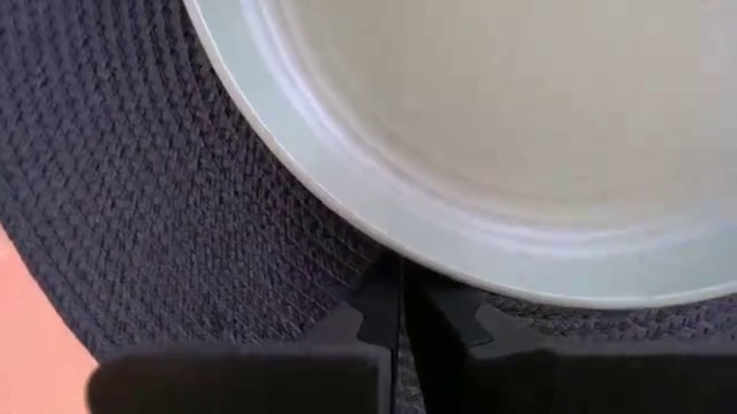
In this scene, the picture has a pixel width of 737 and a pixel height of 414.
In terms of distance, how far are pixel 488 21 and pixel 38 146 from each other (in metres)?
0.141

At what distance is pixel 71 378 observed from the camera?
0.397 ft

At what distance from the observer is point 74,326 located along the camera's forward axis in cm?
11.8

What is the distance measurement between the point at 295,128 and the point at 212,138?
0.101 ft

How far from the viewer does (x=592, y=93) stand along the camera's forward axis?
0.351 ft

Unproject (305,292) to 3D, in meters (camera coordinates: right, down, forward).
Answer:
(-0.021, 0.026, 0.117)

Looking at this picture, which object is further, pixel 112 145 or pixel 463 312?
pixel 112 145

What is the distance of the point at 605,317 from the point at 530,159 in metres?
0.056

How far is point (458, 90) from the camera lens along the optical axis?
0.107 m

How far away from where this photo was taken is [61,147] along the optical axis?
11.6 cm

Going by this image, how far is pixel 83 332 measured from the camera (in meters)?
0.117

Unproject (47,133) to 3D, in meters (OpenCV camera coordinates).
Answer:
(-0.101, -0.024, 0.115)

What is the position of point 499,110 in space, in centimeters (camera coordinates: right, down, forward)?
(3.7, -2.9, 10.8)

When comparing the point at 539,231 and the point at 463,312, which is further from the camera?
the point at 539,231

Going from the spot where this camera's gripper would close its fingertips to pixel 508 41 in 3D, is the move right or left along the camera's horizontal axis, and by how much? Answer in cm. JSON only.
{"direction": "right", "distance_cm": 2.9}

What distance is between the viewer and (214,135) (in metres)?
0.117

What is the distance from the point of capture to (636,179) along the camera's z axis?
11.0 cm

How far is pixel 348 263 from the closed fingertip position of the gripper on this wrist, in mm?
18

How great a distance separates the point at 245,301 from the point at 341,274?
32 mm

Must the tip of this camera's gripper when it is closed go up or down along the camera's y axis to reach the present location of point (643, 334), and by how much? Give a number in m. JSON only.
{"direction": "down", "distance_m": 0.020}

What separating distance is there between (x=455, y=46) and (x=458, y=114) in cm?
1.9

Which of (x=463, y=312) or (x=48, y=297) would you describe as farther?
(x=48, y=297)

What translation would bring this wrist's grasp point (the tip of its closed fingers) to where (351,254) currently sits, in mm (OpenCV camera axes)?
(-16, -6, 5)

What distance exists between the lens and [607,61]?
106 millimetres

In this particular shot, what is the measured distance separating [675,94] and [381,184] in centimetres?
8.8
